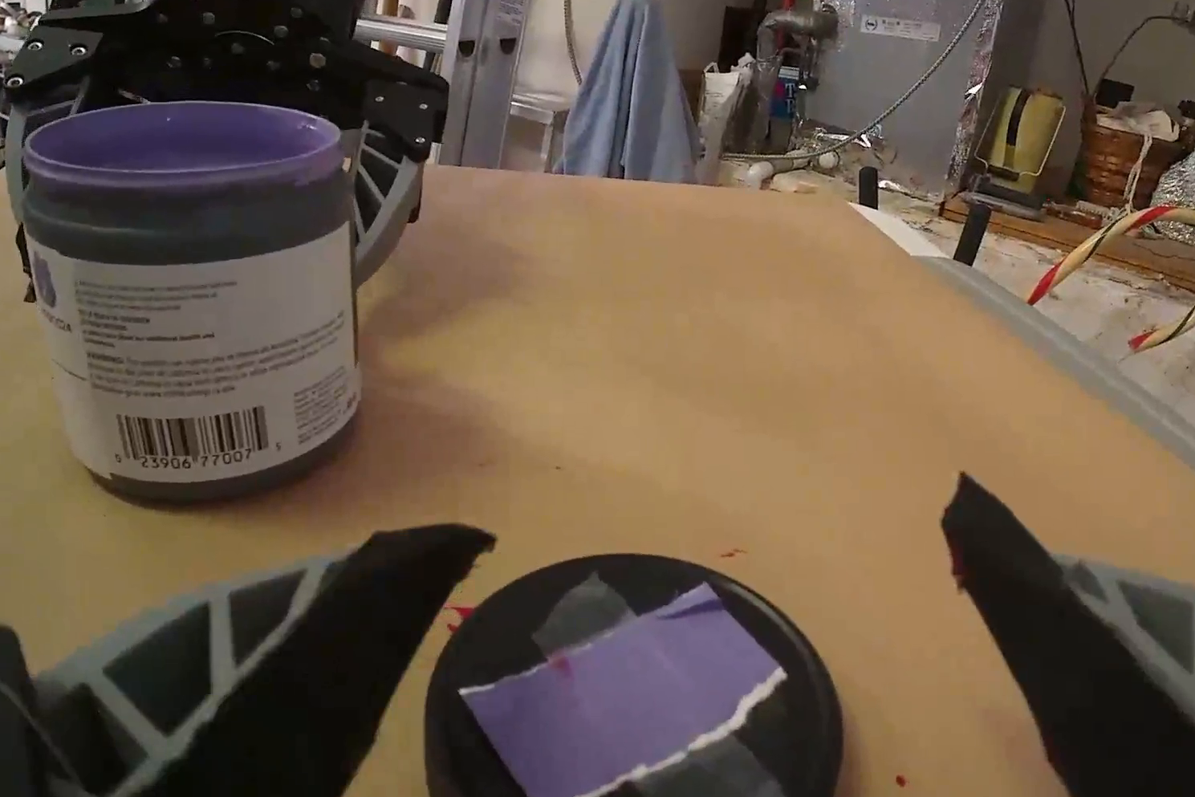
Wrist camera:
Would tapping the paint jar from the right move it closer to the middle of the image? No.
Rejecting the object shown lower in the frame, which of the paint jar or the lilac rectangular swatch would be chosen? The paint jar.
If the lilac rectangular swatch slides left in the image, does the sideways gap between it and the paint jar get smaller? Yes.
